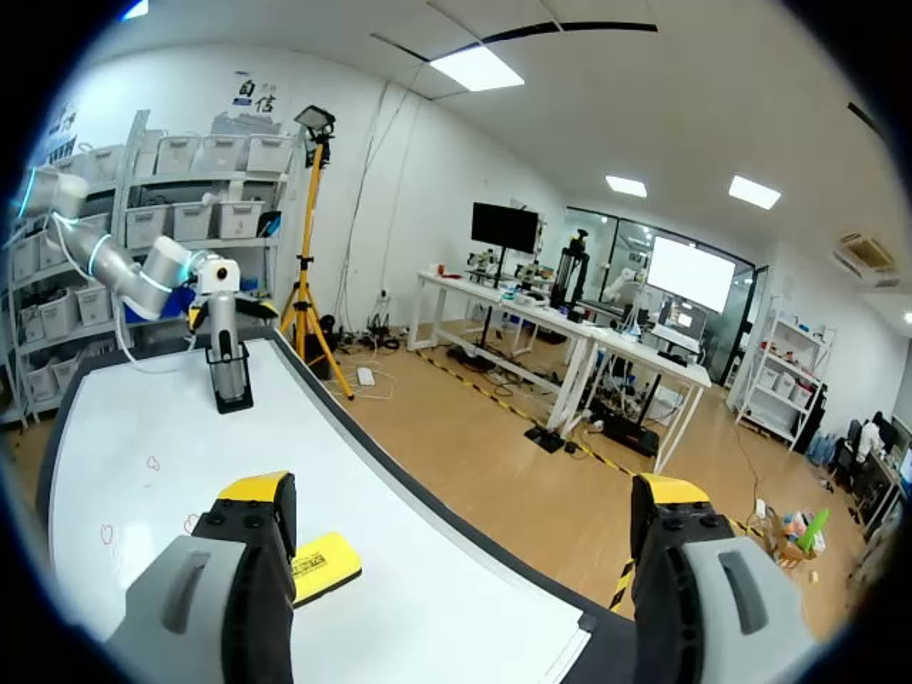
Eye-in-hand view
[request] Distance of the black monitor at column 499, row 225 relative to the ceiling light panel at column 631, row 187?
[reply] ~2.855 metres
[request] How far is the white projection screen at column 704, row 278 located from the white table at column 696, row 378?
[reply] ~0.705 metres
